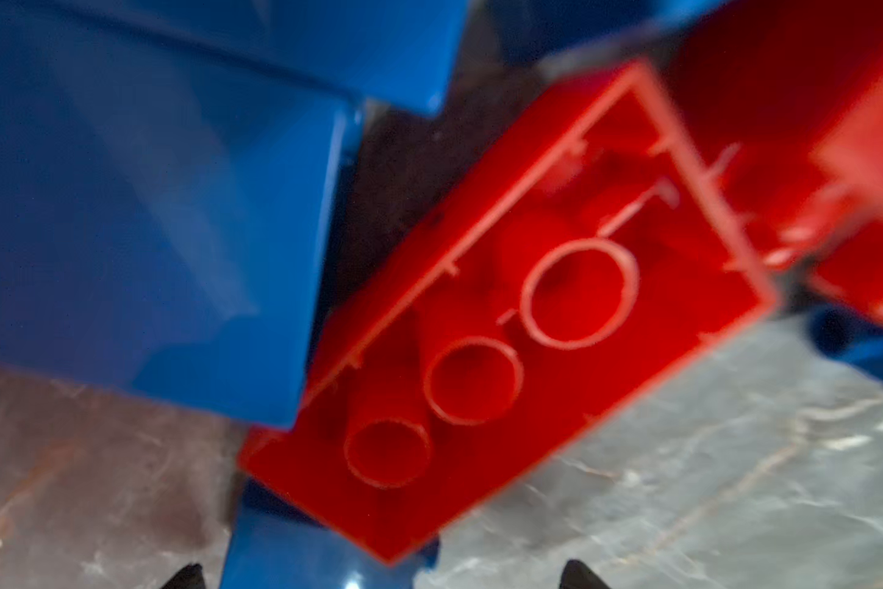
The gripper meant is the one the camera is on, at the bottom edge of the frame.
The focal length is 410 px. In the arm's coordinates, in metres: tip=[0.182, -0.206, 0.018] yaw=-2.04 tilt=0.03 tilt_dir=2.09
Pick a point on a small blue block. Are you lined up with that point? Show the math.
Small blue block: pixel (307, 584)
Where the gripper would land: (382, 582)
Gap right in the picture ~ -0.016 m
Gap up in the picture ~ 0.009 m
Picture right, in the arm's axes = (cos(yaw), sin(yaw)) = (cos(-2.04), sin(-2.04)) = (-0.452, -0.892)
Picture up, in the arm's axes = (-sin(yaw), cos(yaw)) = (0.892, -0.452)
Move = gap right * picture right + gap up * picture up = -0.016 * (-0.452, -0.892) + 0.009 * (0.892, -0.452) = (0.015, 0.010) m
New position = tip + move = (0.182, -0.206) + (0.015, 0.010) = (0.197, -0.196) m
Distance to move = sqrt(0.015**2 + 0.010**2) = 0.018 m
Lined up (within 0.02 m)? 0.018 < 0.02, so yes
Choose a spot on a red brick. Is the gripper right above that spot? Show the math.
Red brick: pixel (529, 319)
Where the gripper would land: (382, 582)
Gap right in the picture ~ 0.018 m
Gap up in the picture ~ 0.069 m
Picture right, in the arm's axes = (cos(yaw), sin(yaw)) = (cos(-2.04), sin(-2.04)) = (-0.452, -0.892)
Picture up, in the arm's axes = (-sin(yaw), cos(yaw)) = (0.892, -0.452)
Move = gap right * picture right + gap up * picture up = 0.018 * (-0.452, -0.892) + 0.069 * (0.892, -0.452) = (0.053, -0.047) m
New position = tip + move = (0.182, -0.206) + (0.053, -0.047) = (0.235, -0.253) m
Distance to move = sqrt(0.053**2 + (-0.047)**2) = 0.071 m
Lined up (within 0.02 m)? 0.071 >= 0.02, so no
